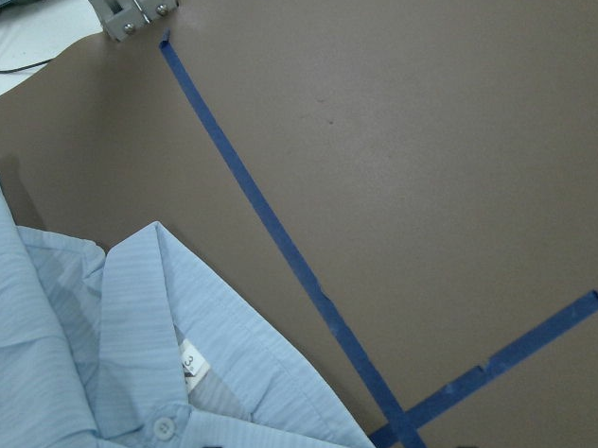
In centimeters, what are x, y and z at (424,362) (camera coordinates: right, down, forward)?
(6.8, 7.5, 23.8)

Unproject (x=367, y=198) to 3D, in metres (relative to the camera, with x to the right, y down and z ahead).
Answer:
(0.045, -0.016, 0.285)

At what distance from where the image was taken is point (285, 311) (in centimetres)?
26.7

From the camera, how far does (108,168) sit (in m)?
0.340

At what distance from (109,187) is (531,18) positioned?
334 mm

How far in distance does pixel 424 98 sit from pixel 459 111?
26 millimetres

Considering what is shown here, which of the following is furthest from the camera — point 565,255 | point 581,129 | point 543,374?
point 581,129

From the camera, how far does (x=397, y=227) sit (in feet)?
0.894

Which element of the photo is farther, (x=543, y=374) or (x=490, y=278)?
(x=490, y=278)

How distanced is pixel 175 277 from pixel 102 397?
8.3cm

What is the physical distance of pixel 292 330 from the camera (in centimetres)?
26.1

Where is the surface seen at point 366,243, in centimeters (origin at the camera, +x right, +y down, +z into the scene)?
(4.2, 1.2, 27.3)

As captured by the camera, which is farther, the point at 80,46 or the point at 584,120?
the point at 80,46

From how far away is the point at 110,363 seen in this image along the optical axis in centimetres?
27.5

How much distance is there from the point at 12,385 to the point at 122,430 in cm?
7.7

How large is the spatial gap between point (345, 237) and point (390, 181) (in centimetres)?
4.8

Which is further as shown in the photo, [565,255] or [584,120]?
[584,120]

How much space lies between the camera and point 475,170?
277mm

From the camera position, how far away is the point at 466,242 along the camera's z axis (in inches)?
10.22

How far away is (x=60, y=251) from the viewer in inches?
12.55

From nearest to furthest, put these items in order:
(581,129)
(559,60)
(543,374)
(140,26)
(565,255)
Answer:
1. (543,374)
2. (565,255)
3. (581,129)
4. (559,60)
5. (140,26)

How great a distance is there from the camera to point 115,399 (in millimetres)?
264

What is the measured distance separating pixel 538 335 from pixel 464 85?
171 millimetres
